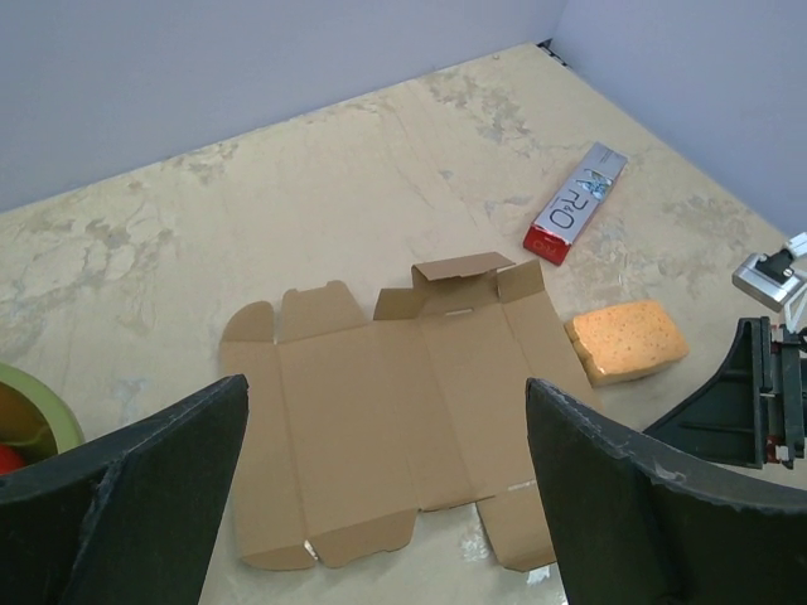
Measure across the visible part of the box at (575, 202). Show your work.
True size ≈ 4.5 cm
Opposite edges: (559, 192), (592, 214)
Size in the image = sqrt((592 - 559)^2 + (214 - 192)^2) = 40 px
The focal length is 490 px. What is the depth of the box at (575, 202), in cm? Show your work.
Distance from the camera = focal length * true size / size in the image = 490 * 4.5 / 40 = 55.1 cm
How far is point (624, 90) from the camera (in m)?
0.784
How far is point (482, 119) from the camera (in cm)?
68.0
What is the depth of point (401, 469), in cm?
41.1
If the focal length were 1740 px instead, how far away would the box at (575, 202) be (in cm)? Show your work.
Distance from the camera = focal length * true size / size in the image = 1740 * 4.5 / 40 = 195.8 cm
